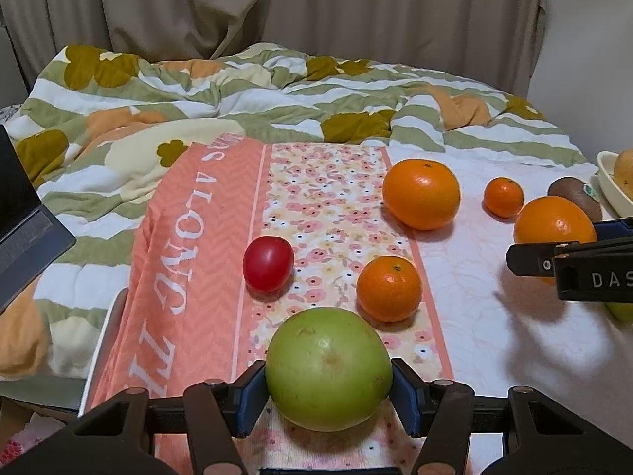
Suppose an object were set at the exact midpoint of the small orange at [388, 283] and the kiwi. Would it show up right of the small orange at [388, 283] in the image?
yes
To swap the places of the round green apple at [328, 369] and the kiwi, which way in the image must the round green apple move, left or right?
right
